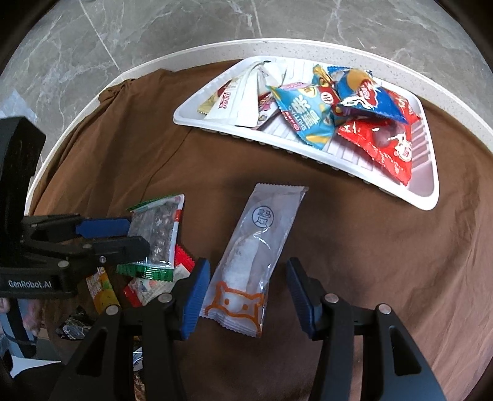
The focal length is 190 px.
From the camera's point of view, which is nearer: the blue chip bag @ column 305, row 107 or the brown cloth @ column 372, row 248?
The brown cloth.
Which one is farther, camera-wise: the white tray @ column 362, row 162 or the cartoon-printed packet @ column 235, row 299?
The white tray.
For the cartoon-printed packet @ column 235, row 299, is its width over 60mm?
No.
